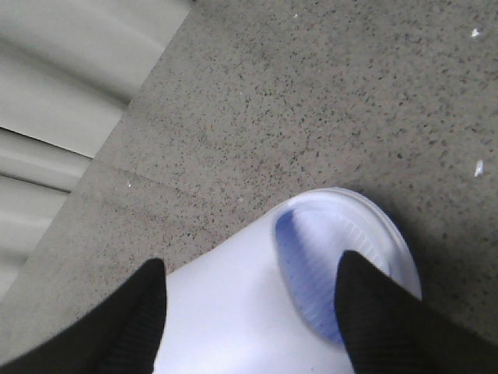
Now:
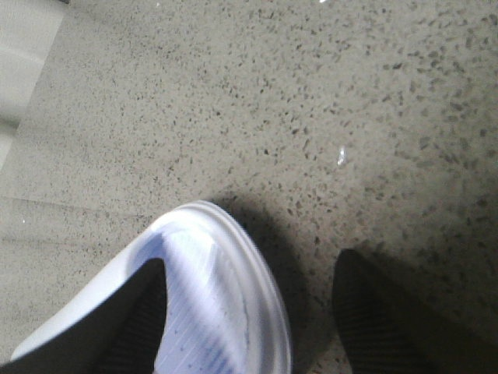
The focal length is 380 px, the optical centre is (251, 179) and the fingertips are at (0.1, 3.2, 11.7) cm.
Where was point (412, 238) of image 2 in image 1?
out of view
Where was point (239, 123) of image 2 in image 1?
[373, 128]
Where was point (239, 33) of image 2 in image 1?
[382, 51]
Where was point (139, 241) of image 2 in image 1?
[277, 212]
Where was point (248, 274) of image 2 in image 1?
[395, 253]
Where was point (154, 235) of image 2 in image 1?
[288, 210]
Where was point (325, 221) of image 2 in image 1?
[455, 221]
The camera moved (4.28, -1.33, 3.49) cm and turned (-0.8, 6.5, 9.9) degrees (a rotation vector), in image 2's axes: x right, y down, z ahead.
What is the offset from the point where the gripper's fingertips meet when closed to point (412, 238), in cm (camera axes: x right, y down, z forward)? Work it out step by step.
In image 1: out of view, so can't triangulate
Depth by eye ~ 11.6 cm
Right of the camera = (x - centre x) * depth / focal length = (412 - 251) * 11.6 / 380 = 4.9 cm
Down from the camera = (y - centre y) * depth / focal length = (238 - 179) * 11.6 / 380 = 1.8 cm
From the fingertips = (right, down, depth) - fingertips = (4.9, 1.8, 11.6) - (0.1, 3.2, 11.7) = (4.8, -1.4, -0.1) cm
Would closing now pinch that exact spot? maybe
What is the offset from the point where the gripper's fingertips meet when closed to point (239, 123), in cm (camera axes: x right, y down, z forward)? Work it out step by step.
In image 1: (373, 128)
Lens distortion: small
Corrected for the turn = (373, 128) rotated by (0.8, -6.5, -9.9) degrees = (317, 108)
Parallax in x = 317 - 239 = 78 px
Pixels from centre = 317 - 251 = 66 px
Depth = (focal length * move right - pixels from centre * move ahead) / parallax = (380 * 4.28 - 66 * 3.49) / 78 = (1626.4 - 230.34) / 78 = 1396.06 / 78 = 17.9 cm
Right of the camera = (x - centre x) * depth / focal length = (239 - 251) * 17.9 / 380 = -0.6 cm
Down from the camera = (y - centre y) * depth / focal length = (123 - 179) * 17.9 / 380 = -2.6 cm
From the fingertips = (right, down, depth) - fingertips = (-0.6, -2.6, 17.9) - (0.1, 3.2, 11.7) = (-0.7, -5.8, 6.2) cm
Would closing now pinch that exact spot? no
